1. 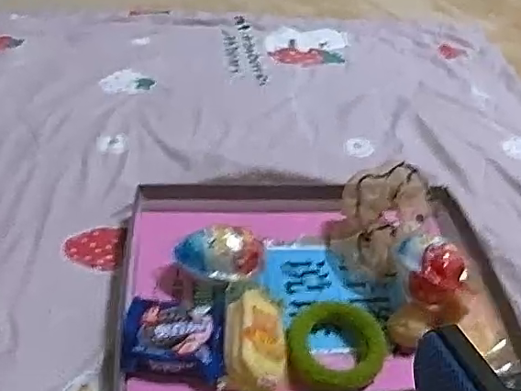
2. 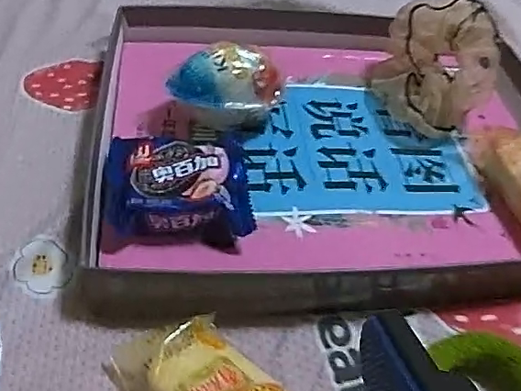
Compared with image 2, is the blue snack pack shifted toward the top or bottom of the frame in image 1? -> bottom
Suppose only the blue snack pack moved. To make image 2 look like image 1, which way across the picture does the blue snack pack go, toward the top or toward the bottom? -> toward the bottom
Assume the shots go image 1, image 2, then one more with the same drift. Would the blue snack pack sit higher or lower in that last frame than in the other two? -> higher
